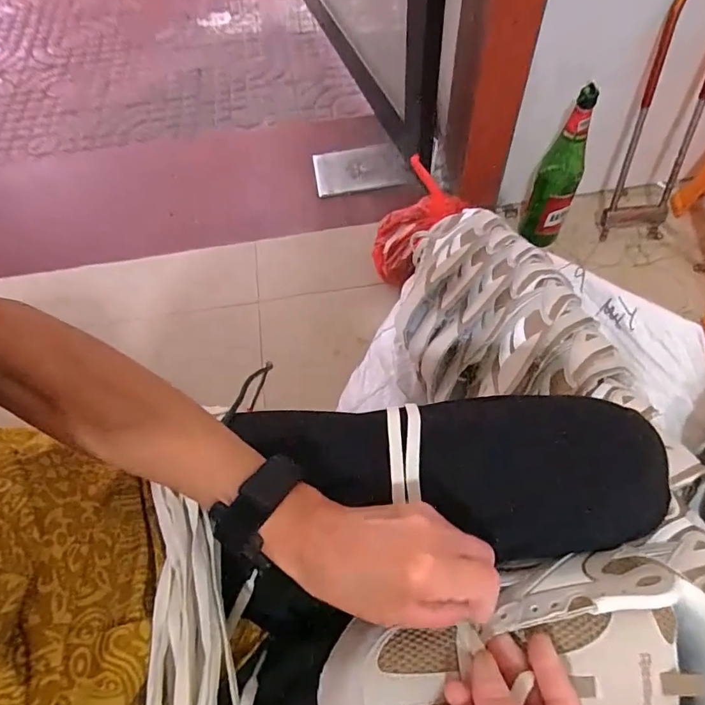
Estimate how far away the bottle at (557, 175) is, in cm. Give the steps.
Opposite edges: (595, 83), (531, 243)
Real size ≈ 28.3 cm
Size in the image = √((595 − 531)² + (243 − 83)²) = 172 px
Focal length ≈ 480 px
Distance = focal length × real size ÷ size in the image = 480 × 28.3 ÷ 172 = 79.0 cm
